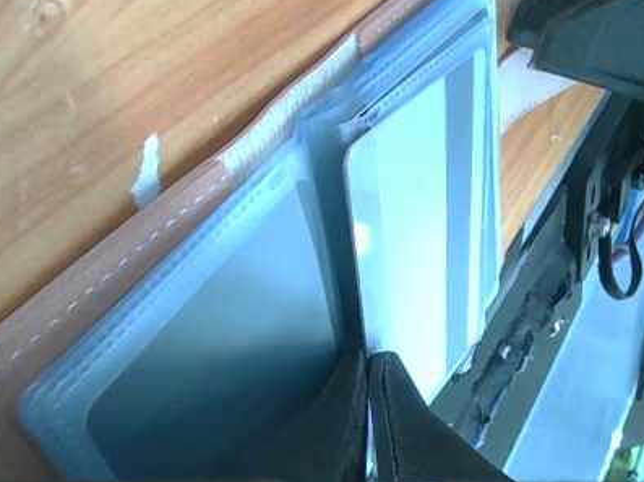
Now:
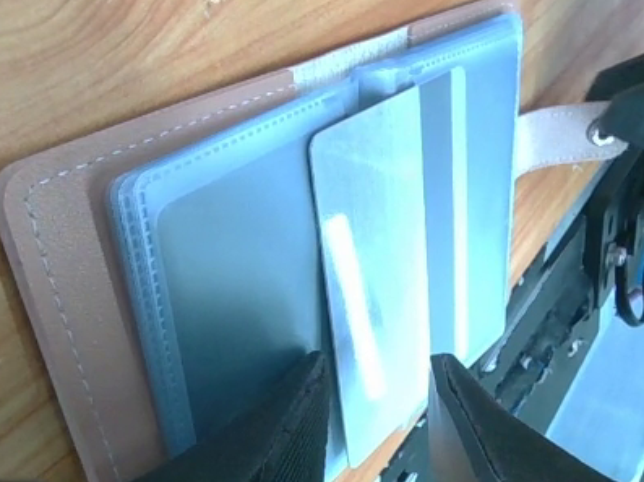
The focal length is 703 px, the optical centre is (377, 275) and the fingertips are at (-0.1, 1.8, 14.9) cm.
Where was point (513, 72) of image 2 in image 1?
[483, 47]
